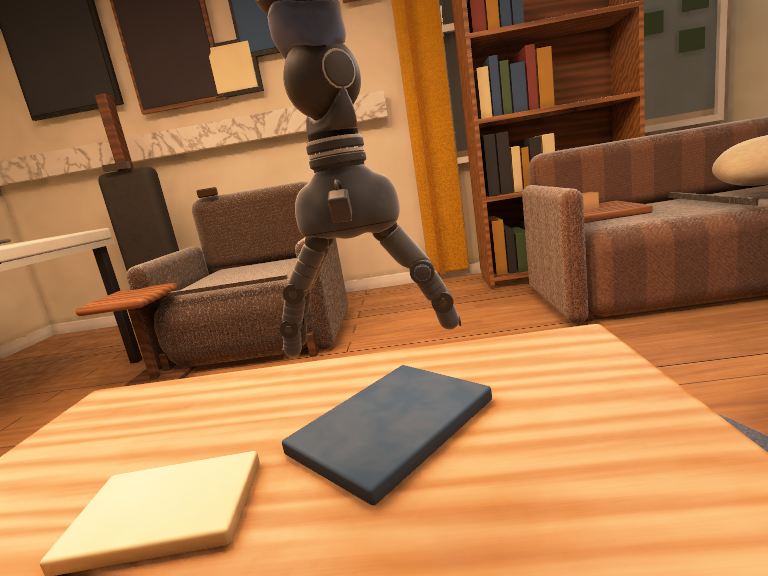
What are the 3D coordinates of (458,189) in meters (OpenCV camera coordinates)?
(0.518, -0.684, 2.999)

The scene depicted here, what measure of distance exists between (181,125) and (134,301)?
1743 millimetres

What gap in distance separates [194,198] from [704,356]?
10.394 ft

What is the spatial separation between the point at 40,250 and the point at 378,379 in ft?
6.223

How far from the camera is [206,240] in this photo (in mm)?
2708

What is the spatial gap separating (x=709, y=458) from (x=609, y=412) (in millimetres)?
121

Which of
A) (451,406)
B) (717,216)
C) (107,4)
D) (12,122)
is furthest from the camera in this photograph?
(12,122)

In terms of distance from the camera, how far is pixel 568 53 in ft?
8.799

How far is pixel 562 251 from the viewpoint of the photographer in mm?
1929

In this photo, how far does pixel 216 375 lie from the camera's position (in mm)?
918

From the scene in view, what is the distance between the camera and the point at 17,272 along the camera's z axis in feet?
10.760

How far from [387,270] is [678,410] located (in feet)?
9.033

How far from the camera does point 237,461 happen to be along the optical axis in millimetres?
565

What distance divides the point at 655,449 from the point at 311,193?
0.480 meters

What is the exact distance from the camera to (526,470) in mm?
495

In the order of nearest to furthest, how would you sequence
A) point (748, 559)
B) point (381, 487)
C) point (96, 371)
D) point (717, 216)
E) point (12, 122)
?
point (748, 559), point (381, 487), point (717, 216), point (96, 371), point (12, 122)

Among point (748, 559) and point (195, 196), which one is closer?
point (748, 559)

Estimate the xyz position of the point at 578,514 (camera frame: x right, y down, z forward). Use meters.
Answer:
(0.191, 0.223, 0.424)

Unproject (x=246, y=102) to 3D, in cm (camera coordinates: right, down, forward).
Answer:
(-95.8, -129.2, 300.6)

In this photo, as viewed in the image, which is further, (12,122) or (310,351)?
(12,122)

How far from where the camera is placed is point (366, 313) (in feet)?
8.809

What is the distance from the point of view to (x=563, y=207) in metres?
1.858

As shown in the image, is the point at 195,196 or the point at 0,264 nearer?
the point at 0,264
